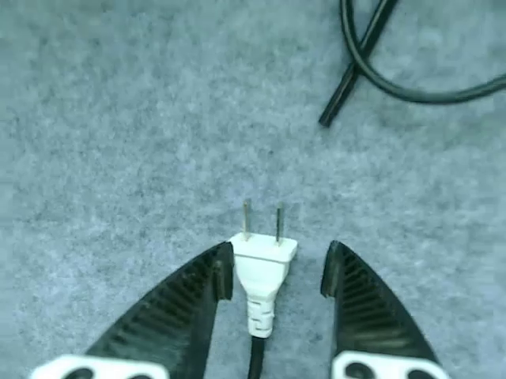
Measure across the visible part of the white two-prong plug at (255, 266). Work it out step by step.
Physical size ~ 1.9 cm
Edge pixels: (235, 260), (285, 276)
Apparent size = sqrt((285 - 235)**2 + (276 - 260)**2) = 52 px
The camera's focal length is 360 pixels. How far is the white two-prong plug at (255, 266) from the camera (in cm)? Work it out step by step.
Depth = focal length * physical size / apparent size = 360 * 1.9 / 52 = 13.2 cm
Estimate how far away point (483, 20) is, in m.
0.10
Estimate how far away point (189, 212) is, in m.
0.14
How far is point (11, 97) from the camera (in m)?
0.17
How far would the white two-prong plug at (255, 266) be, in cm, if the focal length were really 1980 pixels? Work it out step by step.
Depth = focal length * physical size / apparent size = 1980 * 1.9 / 52 = 72.3 cm
